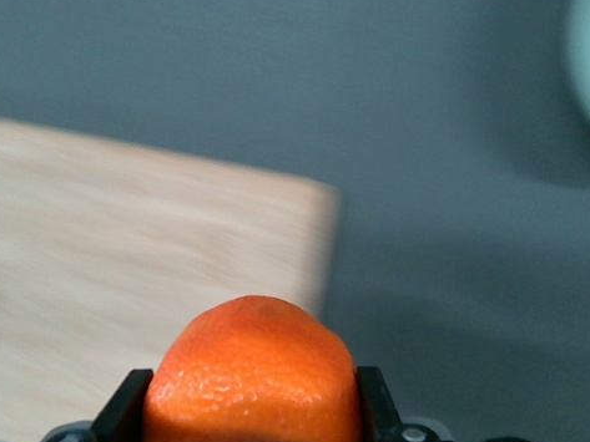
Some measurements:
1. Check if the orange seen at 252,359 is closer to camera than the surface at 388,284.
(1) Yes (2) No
1
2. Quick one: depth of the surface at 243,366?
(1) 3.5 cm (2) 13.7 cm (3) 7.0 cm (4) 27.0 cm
2
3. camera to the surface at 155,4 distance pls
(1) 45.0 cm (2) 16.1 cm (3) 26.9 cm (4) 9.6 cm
3
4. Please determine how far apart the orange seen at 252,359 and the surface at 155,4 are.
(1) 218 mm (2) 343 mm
1
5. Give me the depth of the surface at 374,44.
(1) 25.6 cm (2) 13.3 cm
1
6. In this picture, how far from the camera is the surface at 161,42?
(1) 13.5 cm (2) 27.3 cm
2
